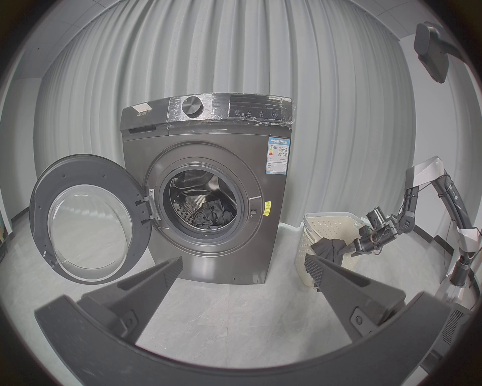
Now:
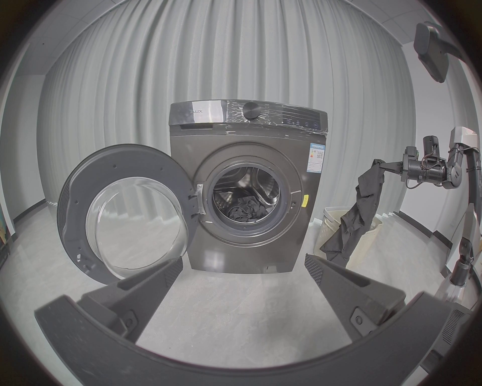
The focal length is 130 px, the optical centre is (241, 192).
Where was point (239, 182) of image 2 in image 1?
[209, 185]
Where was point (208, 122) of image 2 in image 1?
[151, 123]
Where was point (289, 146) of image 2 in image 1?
[241, 144]
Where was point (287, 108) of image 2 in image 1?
[236, 97]
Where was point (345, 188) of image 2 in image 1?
[335, 192]
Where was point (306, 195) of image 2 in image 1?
[268, 202]
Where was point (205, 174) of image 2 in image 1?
[155, 178]
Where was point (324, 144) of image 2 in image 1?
[288, 138]
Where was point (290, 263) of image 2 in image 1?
[260, 275]
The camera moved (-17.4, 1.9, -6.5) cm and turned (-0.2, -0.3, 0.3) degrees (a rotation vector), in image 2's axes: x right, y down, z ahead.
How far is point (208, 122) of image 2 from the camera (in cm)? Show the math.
In image 1: (151, 123)
Lens distortion: too large to triangulate
Depth by eye ≈ 40.1 cm
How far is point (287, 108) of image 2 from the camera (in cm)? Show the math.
In image 1: (236, 97)
Lens distortion: too large to triangulate
Depth by eye ≈ 39.3 cm
